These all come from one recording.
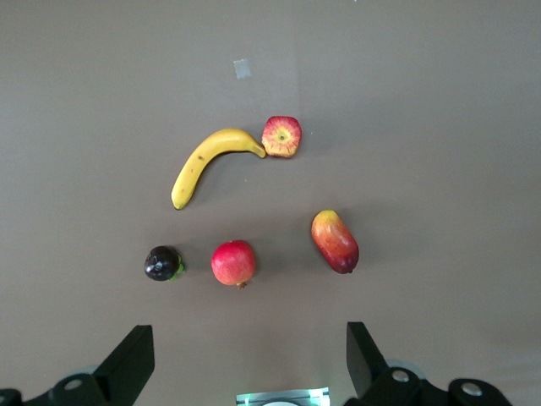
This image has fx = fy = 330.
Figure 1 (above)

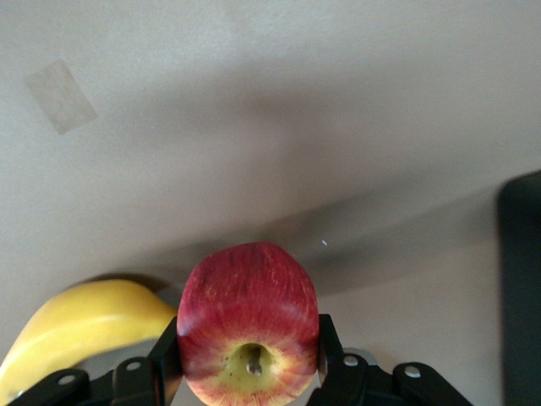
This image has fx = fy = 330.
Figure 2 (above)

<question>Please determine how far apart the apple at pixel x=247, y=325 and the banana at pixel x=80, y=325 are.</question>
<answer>Around 0.098 m.</answer>
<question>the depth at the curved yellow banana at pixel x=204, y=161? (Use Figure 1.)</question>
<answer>Around 0.550 m.</answer>
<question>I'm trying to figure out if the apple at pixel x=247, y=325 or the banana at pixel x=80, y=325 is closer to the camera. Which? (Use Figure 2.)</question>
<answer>The apple.</answer>
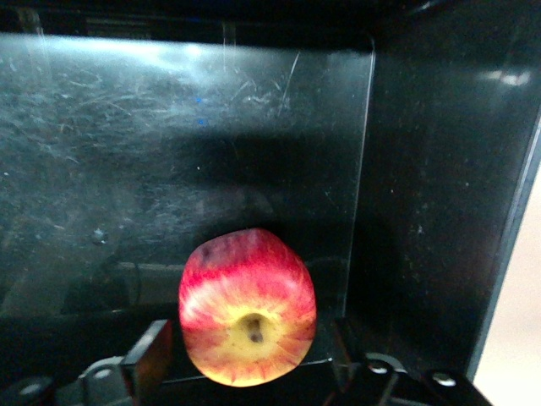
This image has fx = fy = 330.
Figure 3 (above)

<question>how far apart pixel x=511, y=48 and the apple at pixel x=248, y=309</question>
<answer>Around 0.132 m.</answer>
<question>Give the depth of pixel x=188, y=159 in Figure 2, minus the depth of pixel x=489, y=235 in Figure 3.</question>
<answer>0.047 m.</answer>
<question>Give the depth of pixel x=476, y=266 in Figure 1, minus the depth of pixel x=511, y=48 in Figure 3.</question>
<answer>0.521 m.</answer>
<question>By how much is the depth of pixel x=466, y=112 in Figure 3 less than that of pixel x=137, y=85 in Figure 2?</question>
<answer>0.028 m.</answer>
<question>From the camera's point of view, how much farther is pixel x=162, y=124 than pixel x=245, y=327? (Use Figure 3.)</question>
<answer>Around 0.023 m.</answer>
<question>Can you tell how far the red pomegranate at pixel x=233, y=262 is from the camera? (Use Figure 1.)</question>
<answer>Around 0.557 m.</answer>
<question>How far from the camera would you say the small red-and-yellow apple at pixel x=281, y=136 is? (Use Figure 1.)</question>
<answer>Around 0.517 m.</answer>
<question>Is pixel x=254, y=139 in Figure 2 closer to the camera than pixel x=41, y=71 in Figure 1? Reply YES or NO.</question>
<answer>YES.</answer>
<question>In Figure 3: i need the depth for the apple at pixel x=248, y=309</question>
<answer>Around 0.139 m.</answer>
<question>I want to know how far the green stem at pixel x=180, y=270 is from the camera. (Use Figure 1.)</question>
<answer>Around 0.609 m.</answer>
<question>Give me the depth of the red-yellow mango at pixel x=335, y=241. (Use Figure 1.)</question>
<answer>Around 0.563 m.</answer>
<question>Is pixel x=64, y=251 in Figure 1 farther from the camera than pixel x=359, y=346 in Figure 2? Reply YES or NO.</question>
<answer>YES.</answer>
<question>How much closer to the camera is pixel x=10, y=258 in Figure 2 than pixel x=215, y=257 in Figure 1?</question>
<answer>0.389 m.</answer>
